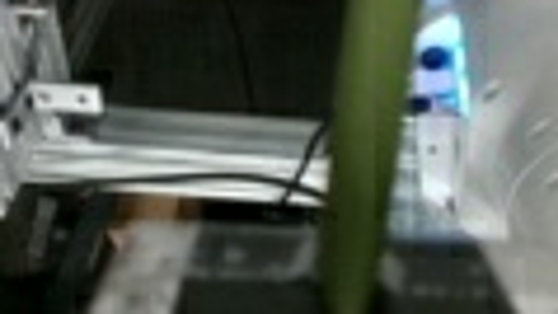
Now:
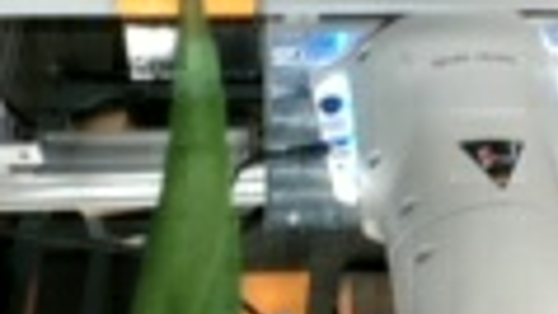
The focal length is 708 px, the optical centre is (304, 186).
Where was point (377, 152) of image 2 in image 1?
[495, 84]
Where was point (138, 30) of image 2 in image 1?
out of view
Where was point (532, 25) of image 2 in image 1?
out of view
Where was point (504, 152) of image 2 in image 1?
out of view
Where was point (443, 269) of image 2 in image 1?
out of view
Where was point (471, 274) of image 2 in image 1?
out of view
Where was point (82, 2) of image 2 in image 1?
out of view
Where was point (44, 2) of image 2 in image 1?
out of view
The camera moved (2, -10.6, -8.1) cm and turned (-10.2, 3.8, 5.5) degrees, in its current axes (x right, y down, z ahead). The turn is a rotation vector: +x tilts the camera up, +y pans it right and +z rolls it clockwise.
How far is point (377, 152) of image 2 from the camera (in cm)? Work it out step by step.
Same point in image 1: (495, 84)
Lens distortion: small
Without the rotation = (495, 84) rotated by (10.2, -3.8, -5.5) degrees = (436, -63)
Shift in y = -63 - 152 = -215 px
Pixels from centre = -63 - 186 = -249 px
Depth = (focal length × move down - pixels from centre × move ahead) / shift = (708 × (-10.6) - (-249) × (-8.1)) / (-215) = (-7504.8 - 2016.9) / (-215) = -9521.7 / (-215) = 44.3 cm
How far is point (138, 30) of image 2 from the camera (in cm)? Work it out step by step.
Same point in image 1: out of view, so can't triangulate
Estimated depth ≈ 30.8 cm
